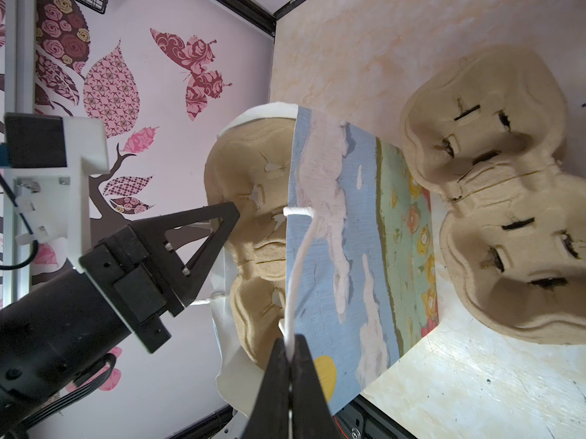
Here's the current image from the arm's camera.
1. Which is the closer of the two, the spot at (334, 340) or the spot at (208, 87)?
spot at (334, 340)
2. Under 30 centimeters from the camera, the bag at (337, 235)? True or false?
True.
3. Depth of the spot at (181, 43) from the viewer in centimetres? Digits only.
52.6
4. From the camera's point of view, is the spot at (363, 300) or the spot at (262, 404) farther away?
spot at (363, 300)
